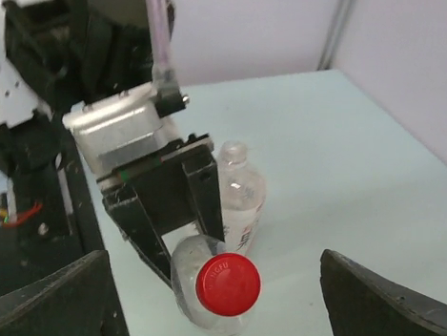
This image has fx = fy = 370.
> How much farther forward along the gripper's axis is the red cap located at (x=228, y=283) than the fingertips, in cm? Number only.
0.6
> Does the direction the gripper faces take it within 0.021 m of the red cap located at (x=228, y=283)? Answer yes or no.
No
